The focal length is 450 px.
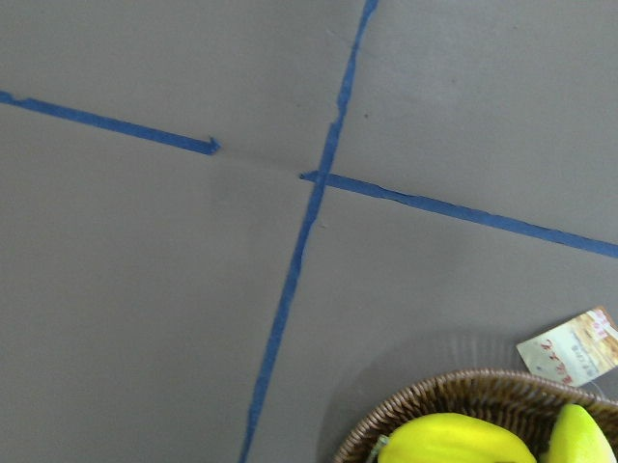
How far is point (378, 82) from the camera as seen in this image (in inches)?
14.06

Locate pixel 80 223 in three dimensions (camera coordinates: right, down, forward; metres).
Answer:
(-0.183, -0.005, 0.355)

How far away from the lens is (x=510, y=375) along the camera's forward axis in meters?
0.294

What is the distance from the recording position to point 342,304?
0.348 meters

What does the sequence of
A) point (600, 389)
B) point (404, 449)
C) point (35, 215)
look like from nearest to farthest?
point (404, 449) → point (600, 389) → point (35, 215)

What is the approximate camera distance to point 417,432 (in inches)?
11.16

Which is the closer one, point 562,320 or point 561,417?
point 561,417

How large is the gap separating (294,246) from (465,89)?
0.185 m

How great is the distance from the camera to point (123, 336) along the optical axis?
35.0 cm

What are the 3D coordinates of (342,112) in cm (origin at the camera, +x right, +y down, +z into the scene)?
(2.6, -9.4, 35.6)

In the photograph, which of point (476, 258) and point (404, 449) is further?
point (476, 258)

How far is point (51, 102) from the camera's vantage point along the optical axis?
1.183 feet

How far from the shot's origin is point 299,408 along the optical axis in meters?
0.342

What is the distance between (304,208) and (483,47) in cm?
19.3

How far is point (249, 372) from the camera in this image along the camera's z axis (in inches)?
13.65

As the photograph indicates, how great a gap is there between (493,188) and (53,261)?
1.158 ft

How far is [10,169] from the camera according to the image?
35.8 centimetres

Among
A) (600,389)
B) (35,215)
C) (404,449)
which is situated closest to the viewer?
(404,449)

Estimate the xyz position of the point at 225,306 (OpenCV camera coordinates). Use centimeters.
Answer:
(-6.6, 6.0, 35.0)

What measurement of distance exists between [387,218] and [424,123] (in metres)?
0.081

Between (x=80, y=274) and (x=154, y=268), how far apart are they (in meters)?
0.059

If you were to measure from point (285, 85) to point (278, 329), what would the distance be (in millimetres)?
194
